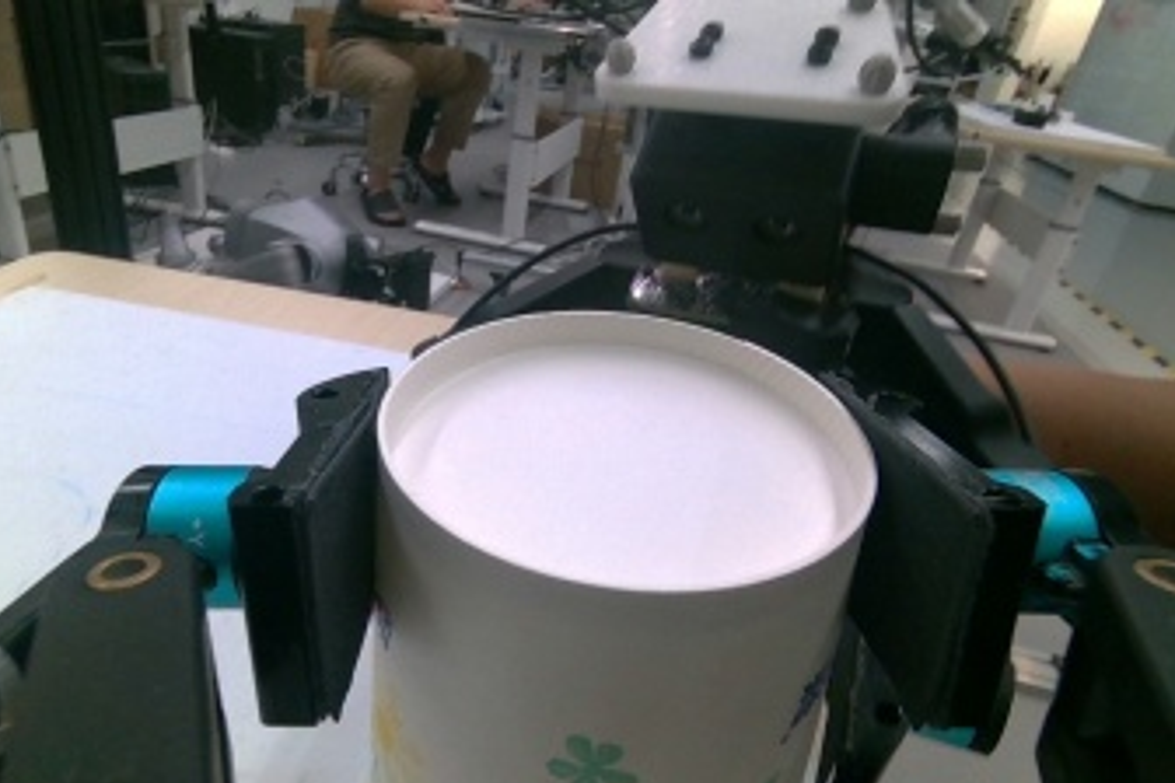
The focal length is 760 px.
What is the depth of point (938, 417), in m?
0.147
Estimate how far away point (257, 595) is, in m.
0.074
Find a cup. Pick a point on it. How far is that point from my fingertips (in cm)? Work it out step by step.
Where the fingertips would meet: pixel (596, 469), depth ≈ 11.4 cm
Cup: pixel (631, 473), depth ≈ 8.3 cm
Ahead = object depth − fingertip depth = 8.3 − 11.4 = -3.1 cm
Right of the fingertips ≈ 0.1 cm
Down from the fingertips ≈ -0.2 cm
Straight-line distance = √(ahead² + right² + down²) = √((-3.1)² + 0.1² + (-0.2)²) = 3.1 cm
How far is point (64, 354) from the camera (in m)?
0.451
